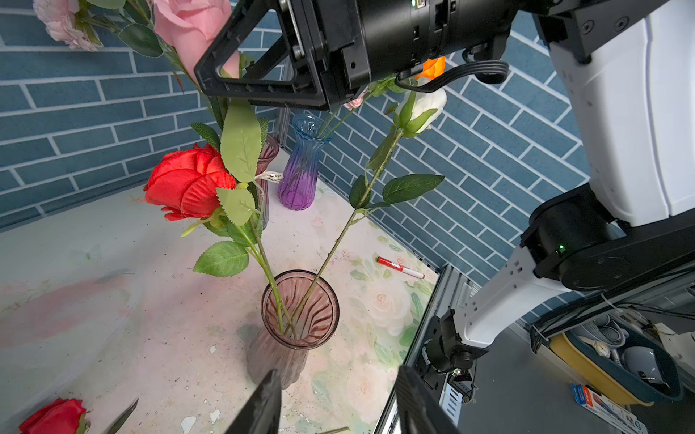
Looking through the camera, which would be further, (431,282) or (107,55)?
(431,282)

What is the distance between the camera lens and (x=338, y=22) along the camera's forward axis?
12.7 centimetres

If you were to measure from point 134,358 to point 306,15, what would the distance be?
0.496 m

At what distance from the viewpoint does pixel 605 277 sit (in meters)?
0.253

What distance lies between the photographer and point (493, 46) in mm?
155

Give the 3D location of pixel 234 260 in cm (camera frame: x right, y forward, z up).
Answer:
(-9.8, 23.0, -2.0)

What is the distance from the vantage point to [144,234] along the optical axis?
0.512 metres

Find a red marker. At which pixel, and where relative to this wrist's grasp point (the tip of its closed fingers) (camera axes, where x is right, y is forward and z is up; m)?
(400, 268), offset (0.180, 0.604, -0.034)

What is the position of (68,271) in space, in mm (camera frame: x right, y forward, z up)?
(-473, 427, -55)

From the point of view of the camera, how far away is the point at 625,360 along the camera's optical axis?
2.070 ft

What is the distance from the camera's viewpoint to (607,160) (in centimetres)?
19.7

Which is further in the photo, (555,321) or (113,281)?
(555,321)

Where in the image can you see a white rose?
(424, 105)

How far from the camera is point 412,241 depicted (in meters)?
0.833

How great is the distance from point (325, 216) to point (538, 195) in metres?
0.537

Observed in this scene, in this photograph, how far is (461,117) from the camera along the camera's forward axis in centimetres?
58.6

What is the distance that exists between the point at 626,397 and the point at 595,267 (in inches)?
28.20

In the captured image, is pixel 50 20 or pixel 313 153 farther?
pixel 313 153

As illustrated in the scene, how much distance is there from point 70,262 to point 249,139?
0.494m

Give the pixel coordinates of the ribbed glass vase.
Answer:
[300, 315]
